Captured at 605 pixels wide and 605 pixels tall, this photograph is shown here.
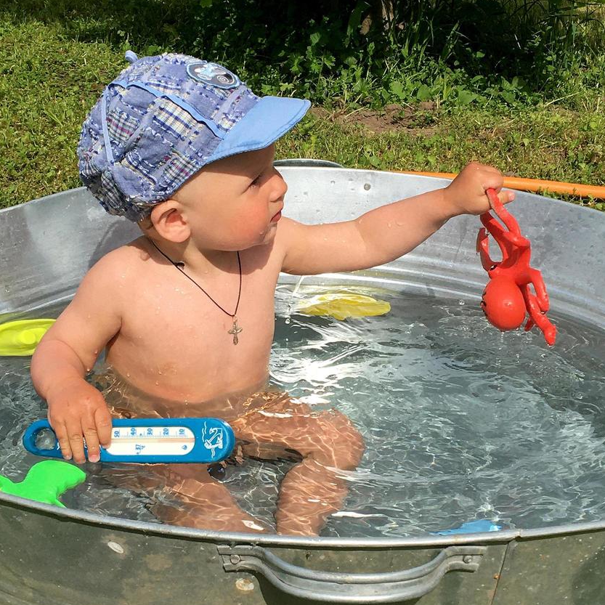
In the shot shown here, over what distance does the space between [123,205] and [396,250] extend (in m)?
0.59

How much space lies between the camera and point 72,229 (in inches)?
85.9

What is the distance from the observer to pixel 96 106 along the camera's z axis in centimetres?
153

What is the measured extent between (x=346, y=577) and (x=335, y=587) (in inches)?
1.1

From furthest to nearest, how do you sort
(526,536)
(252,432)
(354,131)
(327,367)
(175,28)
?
(175,28) > (354,131) > (327,367) > (252,432) > (526,536)

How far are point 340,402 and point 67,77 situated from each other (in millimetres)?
2311

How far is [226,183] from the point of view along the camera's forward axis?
1.56 m

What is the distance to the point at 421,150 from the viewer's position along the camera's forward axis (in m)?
3.14

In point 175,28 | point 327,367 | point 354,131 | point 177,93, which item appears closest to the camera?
point 177,93

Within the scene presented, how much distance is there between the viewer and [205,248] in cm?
168

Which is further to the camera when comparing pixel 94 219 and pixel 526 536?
pixel 94 219

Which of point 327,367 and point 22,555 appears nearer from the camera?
point 22,555

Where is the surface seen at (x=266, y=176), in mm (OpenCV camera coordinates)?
(-60, -212, 1590)

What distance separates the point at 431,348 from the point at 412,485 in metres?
0.50

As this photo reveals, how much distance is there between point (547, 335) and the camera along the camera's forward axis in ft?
5.26

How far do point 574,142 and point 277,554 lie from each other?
2522 mm

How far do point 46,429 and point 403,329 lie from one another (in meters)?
1.00

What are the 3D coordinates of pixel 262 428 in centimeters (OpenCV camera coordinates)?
(-8, 24, 178)

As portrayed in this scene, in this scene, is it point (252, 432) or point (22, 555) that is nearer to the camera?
point (22, 555)

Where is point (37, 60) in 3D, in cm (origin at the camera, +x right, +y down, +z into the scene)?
(-108, -98, 386)

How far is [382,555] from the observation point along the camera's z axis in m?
1.02

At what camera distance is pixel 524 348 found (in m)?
2.16

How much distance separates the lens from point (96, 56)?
3944mm
